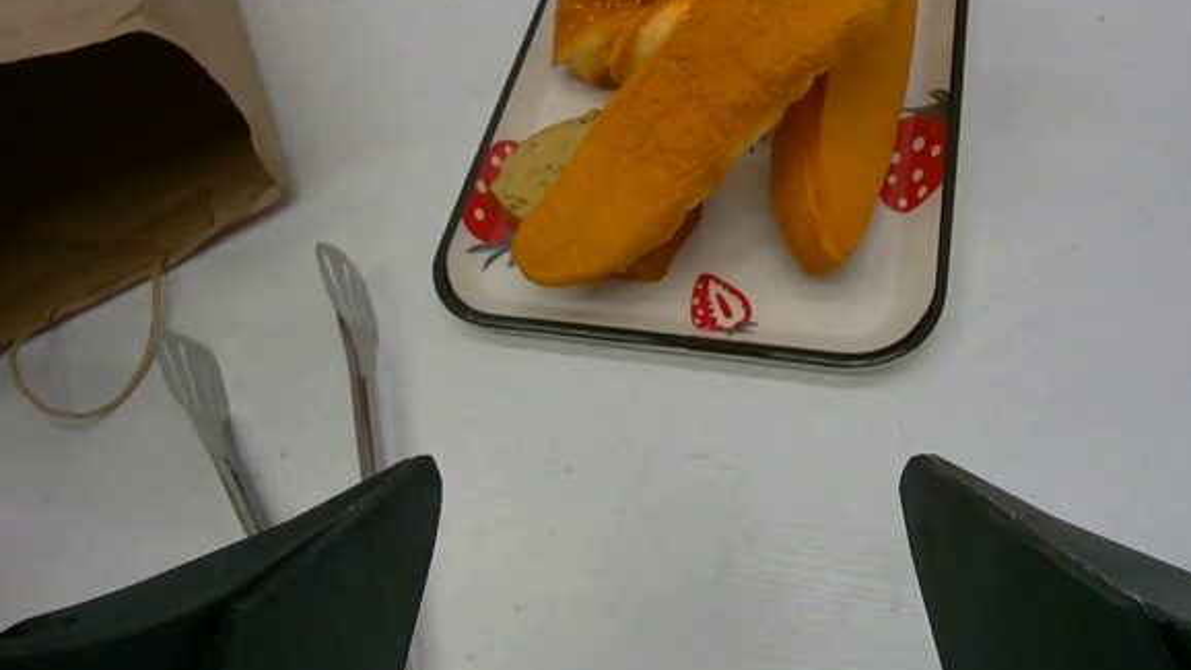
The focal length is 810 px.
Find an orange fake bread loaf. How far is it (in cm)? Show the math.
Location: (753, 40)
Opposite edges: (660, 47), (755, 139)
Size in pixels = √((755 - 660)² + (139 - 47)²) = 132 px
Physical size ≈ 6.0 cm
Distance from the camera = focal length · physical size / size in pixels = 810 · 6.0 / 132 = 36.8 cm
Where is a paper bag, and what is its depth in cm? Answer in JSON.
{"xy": [139, 147], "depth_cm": 54.3}
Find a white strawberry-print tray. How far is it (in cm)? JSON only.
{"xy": [734, 295], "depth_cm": 41.3}
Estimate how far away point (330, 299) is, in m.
0.459
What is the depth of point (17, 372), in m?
0.473
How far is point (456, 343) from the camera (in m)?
0.431
